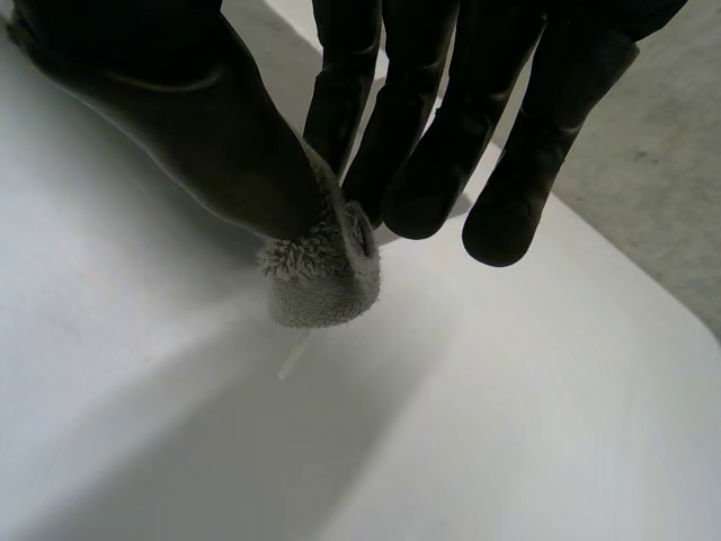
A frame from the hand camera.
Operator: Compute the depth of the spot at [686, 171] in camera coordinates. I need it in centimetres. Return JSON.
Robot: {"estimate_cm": 55.0}
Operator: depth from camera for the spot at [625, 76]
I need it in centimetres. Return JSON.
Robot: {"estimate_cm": 55.0}
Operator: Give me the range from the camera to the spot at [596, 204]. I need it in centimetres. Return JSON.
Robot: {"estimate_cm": 62.0}
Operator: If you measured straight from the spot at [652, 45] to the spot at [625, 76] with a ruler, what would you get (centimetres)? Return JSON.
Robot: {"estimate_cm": 4.0}
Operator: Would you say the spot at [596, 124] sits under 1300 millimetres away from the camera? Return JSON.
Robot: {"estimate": true}
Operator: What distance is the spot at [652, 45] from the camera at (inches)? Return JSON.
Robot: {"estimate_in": 20.7}
